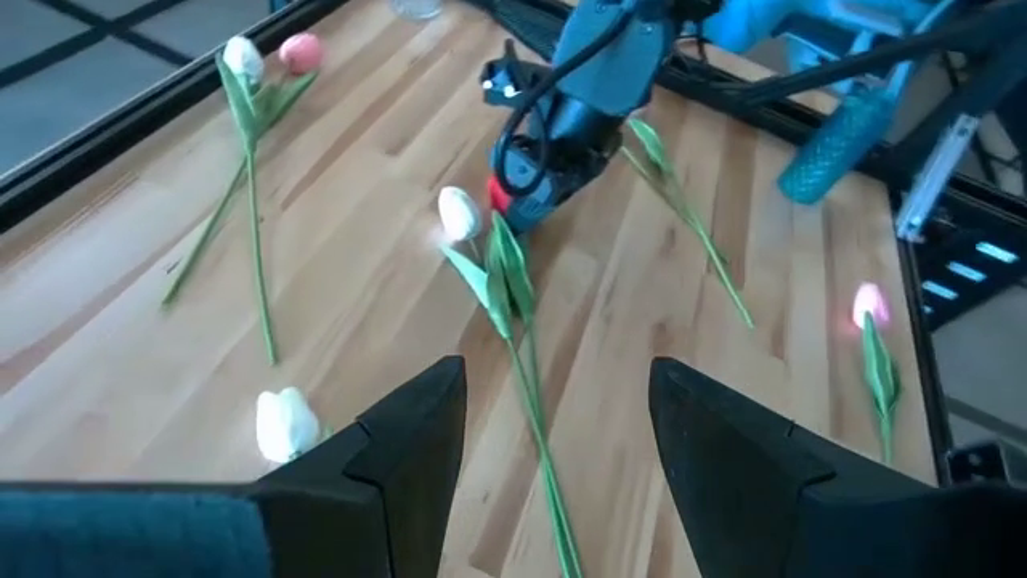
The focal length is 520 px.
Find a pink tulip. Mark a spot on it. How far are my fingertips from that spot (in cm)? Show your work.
Where the fingertips would meet: pixel (565, 384), depth ≈ 11.0 cm
Pink tulip: pixel (300, 53), depth ≈ 51.7 cm
Forward = object depth - fingertip depth = 51.7 - 11.0 = 40.7 cm
Right of the fingertips ≈ -22.7 cm
Down from the fingertips ≈ -25.9 cm
Straight-line distance = √(forward² + right² + down²) = √(40.7² + (-22.7)² + (-25.9)²) = 53.3 cm
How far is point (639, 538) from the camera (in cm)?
34.3
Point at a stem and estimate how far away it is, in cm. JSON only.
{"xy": [254, 214], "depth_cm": 41.9}
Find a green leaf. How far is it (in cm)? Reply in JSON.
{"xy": [247, 122], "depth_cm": 45.3}
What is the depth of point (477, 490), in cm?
33.7
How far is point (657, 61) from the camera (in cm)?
31.7
